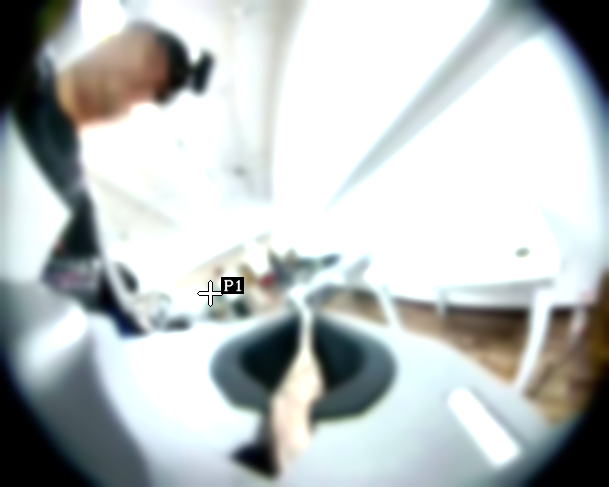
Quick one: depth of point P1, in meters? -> 4.64 m.
